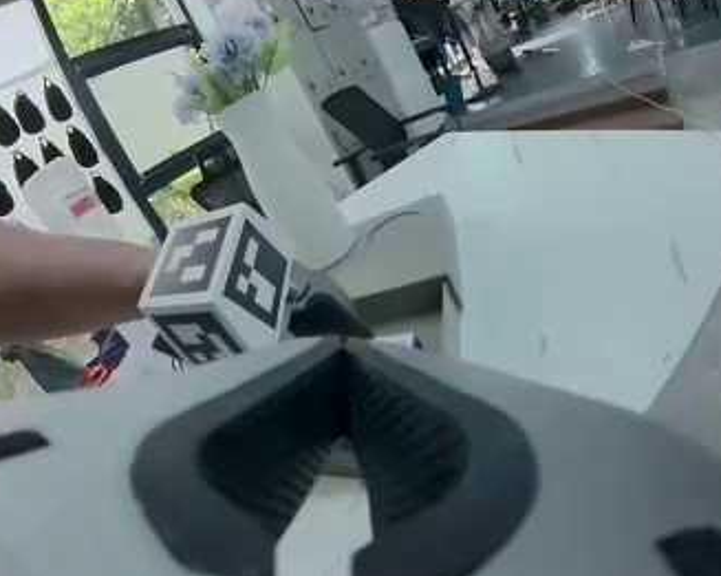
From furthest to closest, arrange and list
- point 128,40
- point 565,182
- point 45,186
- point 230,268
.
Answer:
point 128,40
point 45,186
point 565,182
point 230,268

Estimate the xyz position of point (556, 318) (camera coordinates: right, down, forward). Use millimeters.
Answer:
(166, 34, 273)

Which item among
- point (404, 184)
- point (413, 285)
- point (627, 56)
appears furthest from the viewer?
point (627, 56)

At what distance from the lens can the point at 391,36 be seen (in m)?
2.10

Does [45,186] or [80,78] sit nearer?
[45,186]

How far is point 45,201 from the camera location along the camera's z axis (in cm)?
102.7

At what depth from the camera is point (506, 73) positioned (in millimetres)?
2949

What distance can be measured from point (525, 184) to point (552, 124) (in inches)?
82.69

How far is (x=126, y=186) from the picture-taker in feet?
5.44

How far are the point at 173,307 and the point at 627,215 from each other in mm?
412

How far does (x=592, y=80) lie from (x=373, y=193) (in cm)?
226.7

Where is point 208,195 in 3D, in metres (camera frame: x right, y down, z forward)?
(-0.712, -0.399, 1.426)

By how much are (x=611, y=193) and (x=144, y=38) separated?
254.9 centimetres

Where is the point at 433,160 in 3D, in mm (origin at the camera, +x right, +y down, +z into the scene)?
(168, -281, 704)

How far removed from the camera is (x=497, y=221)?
16.57 inches

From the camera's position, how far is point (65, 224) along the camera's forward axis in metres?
1.10

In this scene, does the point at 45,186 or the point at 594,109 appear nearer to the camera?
the point at 45,186

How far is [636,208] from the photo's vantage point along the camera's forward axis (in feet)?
0.97

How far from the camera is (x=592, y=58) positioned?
204.5 centimetres

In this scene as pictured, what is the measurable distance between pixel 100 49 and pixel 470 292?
7.875 feet

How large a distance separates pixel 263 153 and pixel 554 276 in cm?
34.7

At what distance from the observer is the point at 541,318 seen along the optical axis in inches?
11.09
